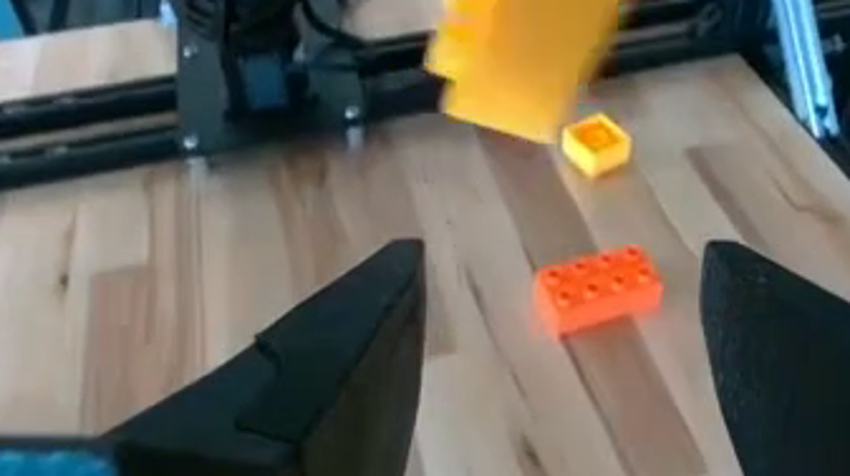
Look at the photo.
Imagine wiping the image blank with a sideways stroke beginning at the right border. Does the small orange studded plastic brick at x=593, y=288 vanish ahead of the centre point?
Yes.
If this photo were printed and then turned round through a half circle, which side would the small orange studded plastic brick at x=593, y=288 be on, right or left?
Left.
